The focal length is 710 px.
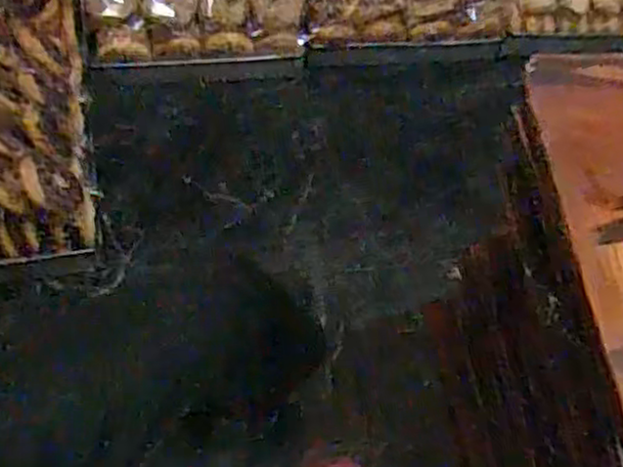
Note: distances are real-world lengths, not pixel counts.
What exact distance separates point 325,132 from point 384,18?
0.254 meters

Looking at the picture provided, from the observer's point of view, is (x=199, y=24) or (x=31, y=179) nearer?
(x=31, y=179)

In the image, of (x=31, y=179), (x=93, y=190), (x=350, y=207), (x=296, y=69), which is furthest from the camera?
(x=296, y=69)

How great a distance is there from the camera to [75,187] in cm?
107.2

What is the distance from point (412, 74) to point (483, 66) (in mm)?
148

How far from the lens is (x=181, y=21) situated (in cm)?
132.9

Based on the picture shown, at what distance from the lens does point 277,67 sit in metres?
1.367

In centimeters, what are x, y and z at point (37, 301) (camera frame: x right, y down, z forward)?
(-42.6, 10.5, 109.0)

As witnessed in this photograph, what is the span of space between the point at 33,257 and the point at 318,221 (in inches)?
18.26

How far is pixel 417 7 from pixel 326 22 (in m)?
0.177

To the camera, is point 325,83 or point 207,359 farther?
point 325,83

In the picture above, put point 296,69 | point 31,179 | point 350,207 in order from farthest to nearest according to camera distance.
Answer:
point 296,69
point 350,207
point 31,179

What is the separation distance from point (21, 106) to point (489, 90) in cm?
87.6

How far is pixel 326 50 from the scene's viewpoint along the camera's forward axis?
138.3cm

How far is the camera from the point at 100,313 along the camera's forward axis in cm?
111.1

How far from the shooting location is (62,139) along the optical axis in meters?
1.093

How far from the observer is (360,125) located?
1344 millimetres

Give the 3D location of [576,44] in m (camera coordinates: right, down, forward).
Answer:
(0.560, -0.401, 1.535)

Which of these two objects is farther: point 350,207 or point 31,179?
point 350,207

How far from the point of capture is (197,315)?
1.128m

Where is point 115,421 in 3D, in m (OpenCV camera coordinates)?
(-0.315, 0.302, 1.123)

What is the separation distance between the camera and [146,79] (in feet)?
4.350

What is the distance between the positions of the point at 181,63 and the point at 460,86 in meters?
0.546
